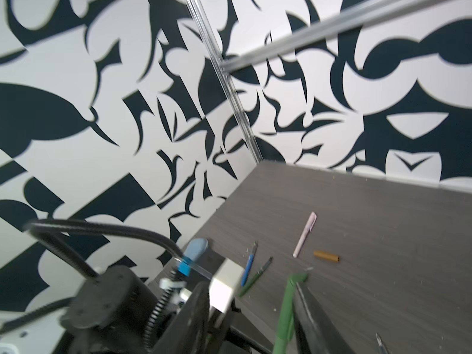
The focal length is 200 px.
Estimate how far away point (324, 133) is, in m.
0.678
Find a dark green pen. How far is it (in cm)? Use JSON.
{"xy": [257, 276], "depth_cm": 51.6}
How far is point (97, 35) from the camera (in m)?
0.532
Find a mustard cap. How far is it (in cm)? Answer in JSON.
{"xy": [326, 256], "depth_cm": 47.8}
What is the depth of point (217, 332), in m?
0.210
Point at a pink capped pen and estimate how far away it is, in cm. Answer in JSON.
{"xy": [305, 235], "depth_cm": 54.6}
